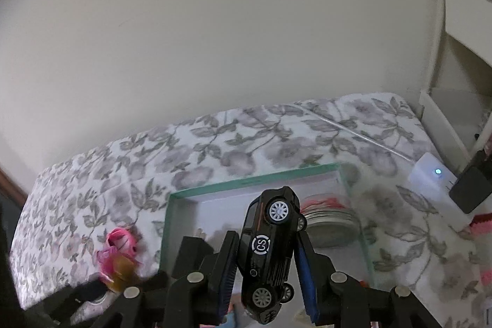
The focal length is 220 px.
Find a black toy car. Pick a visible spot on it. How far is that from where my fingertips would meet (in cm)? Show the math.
Where the fingertips would meet: at (266, 239), depth ≈ 12.9 cm
Black toy car: at (270, 248), depth ≈ 9.7 cm
Ahead = object depth − fingertip depth = 9.7 − 12.9 = -3.2 cm
Right of the fingertips ≈ 0.2 cm
Down from the fingertips ≈ -0.5 cm
Distance = √(ahead² + right² + down²) = √((-3.2)² + 0.2² + (-0.5)²) = 3.2 cm
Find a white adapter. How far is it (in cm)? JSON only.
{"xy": [432, 178], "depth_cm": 21.7}
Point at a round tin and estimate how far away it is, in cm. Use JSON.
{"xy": [330, 220], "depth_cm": 17.8}
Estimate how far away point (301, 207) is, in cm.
19.8
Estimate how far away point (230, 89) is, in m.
0.39
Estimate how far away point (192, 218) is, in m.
0.28
